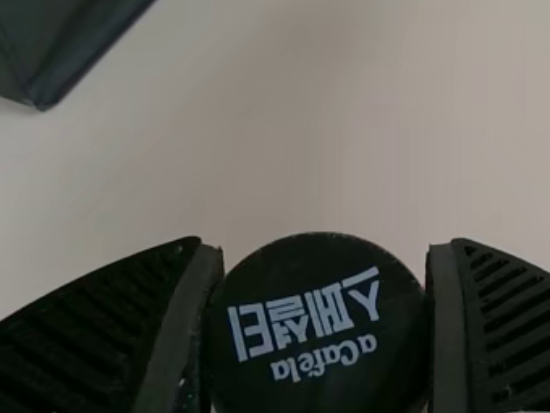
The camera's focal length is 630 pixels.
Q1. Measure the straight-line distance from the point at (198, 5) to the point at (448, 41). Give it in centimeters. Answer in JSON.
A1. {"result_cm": 16.6}

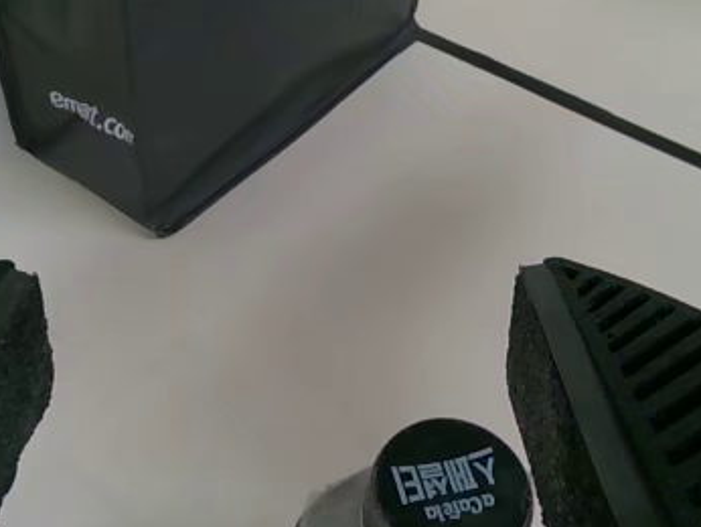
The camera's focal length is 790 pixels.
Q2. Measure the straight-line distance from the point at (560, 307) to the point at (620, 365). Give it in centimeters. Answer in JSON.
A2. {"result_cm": 1.5}

